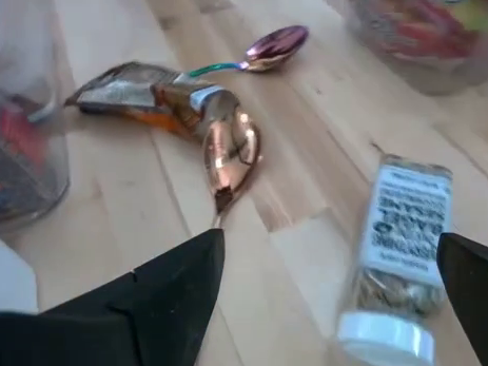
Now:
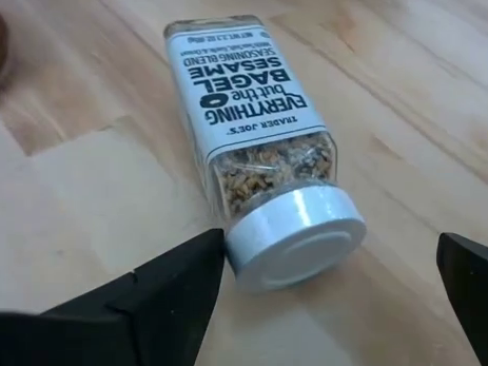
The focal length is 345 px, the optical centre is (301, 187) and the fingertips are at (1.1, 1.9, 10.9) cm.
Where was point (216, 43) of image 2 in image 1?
[409, 184]
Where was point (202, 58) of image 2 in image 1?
[393, 192]
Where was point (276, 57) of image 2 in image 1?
[443, 213]
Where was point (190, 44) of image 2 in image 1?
[391, 178]
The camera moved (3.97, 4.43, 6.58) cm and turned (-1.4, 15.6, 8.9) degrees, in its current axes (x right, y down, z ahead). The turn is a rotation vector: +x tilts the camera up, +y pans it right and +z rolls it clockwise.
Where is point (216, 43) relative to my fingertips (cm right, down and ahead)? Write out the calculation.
Match in image 1: (409, 184)
Lens distortion: small
Corrected for the turn = (409, 184) rotated by (1.4, -15.6, -8.9) degrees = (310, 167)
Disparity in y = 167 - 43 = 124 px
Pixels from centre = 167 - 187 = -20 px
Depth = (focal length × move down - pixels from centre × move ahead) / disparity = (345 × 4.43 - (-20) × 6.58) / 124 = (1528.35 - (-131.6)) / 124 = 1659.95 / 124 = 13.4 cm
Right of the camera = (x - centre x) × depth / focal length = (216 - 301) × 13.4 / 345 = -3.3 cm
Down from the camera = (y - centre y) × depth / focal length = (43 - 187) × 13.4 / 345 = -5.6 cm
Offset = (right, down, depth) - fingertips = (-3.3, -5.6, 13.4) - (1.1, 1.9, 10.9) = (-4.4, -7.5, 2.5) cm
Between the fingers? no
